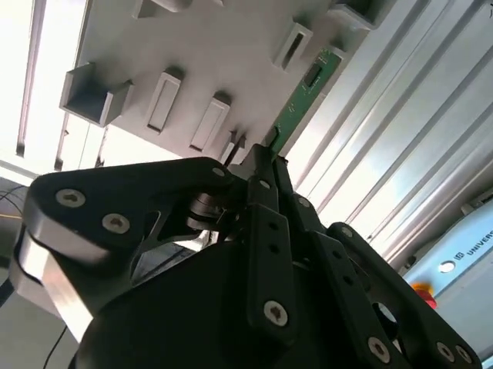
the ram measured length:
5.6 cm
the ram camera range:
15.8 cm
